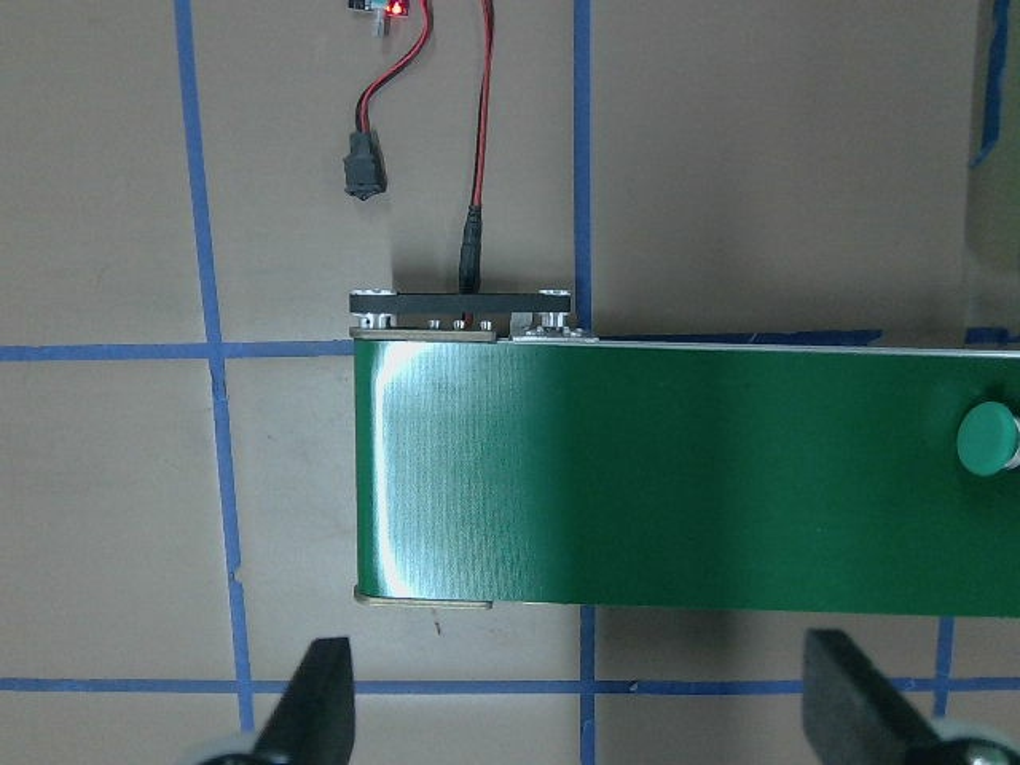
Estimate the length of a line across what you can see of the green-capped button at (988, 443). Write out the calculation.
True size ≈ 3.9 cm
Edge pixels: (988, 402), (988, 475)
Apparent size = 475 − 402 = 73 px
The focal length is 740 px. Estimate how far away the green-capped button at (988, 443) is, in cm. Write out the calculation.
Depth = focal length × true size ÷ apparent size = 740 × 3.9 ÷ 73 = 39.5 cm
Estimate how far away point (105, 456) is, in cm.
49.7
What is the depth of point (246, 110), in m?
0.456
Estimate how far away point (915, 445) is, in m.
0.402
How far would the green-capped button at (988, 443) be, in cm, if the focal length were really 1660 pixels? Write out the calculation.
Depth = focal length × true size ÷ apparent size = 1660 × 3.9 ÷ 73 = 88.7 cm
